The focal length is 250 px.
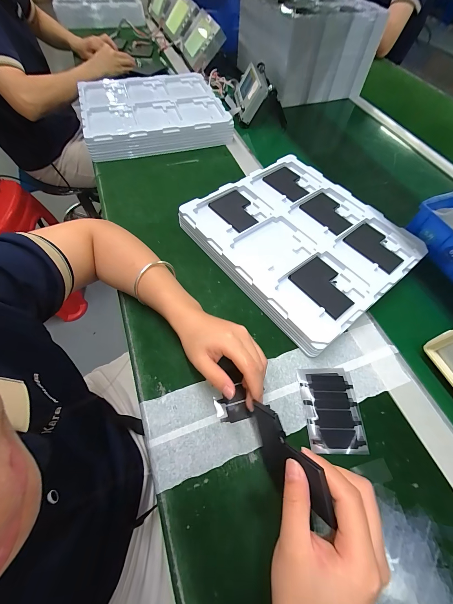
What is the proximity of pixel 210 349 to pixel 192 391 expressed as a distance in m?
0.079

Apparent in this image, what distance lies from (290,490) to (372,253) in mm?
362

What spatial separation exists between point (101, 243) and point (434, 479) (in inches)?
19.02

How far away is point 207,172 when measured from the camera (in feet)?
1.767

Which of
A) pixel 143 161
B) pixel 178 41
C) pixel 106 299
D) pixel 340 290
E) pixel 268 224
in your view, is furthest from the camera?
pixel 106 299

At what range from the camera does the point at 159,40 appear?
90.5cm

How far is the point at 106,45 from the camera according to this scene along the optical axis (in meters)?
0.730

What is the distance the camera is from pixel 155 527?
40.4 cm

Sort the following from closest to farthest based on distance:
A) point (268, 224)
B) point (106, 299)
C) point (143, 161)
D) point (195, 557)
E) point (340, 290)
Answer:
point (195, 557) < point (340, 290) < point (268, 224) < point (143, 161) < point (106, 299)

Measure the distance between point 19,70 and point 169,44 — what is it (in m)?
0.523

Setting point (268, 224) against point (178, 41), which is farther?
point (178, 41)

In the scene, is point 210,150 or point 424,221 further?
point 210,150

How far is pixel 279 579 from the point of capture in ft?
0.527

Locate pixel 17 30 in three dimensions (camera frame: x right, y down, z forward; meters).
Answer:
(-0.536, -0.696, 0.633)

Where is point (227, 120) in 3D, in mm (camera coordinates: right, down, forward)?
(2, -417, 568)

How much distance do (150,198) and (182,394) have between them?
0.393m

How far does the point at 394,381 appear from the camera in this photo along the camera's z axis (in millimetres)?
323

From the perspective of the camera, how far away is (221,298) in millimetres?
377

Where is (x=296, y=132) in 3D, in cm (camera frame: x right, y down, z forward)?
(22.7, -54.9, 80.1)

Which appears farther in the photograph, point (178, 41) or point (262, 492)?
point (178, 41)

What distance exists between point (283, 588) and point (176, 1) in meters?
1.498

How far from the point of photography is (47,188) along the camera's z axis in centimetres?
96.2

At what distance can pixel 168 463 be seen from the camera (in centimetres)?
26.7
